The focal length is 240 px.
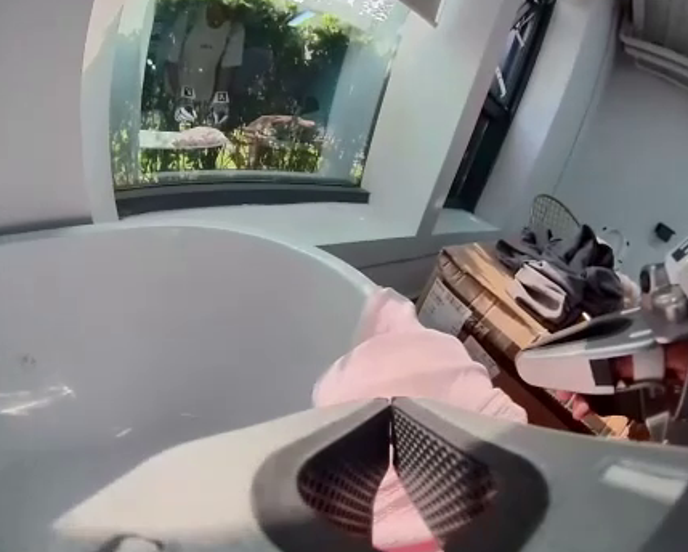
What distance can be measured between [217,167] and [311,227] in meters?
0.382

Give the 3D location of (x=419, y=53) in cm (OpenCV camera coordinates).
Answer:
(21.2, -73.5, 59.8)

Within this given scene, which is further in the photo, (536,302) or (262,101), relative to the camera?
(262,101)

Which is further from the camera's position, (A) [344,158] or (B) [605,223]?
(B) [605,223]

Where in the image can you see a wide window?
(257, 84)

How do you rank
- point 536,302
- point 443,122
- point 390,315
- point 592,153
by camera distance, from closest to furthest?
point 390,315 < point 536,302 < point 443,122 < point 592,153

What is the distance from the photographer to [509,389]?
0.303 meters

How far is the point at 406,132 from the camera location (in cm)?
72.1

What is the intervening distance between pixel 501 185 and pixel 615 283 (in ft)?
3.760

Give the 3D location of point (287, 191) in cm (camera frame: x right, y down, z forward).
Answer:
(-18.5, -26.9, 76.5)

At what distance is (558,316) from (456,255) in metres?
0.211

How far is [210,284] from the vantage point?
0.389 m

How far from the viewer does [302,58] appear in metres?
0.606

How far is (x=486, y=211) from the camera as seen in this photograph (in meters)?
1.298

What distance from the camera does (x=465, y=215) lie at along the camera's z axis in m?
1.275

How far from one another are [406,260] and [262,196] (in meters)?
0.524

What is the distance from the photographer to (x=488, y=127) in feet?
3.733

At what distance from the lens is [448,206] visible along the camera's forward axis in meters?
1.317
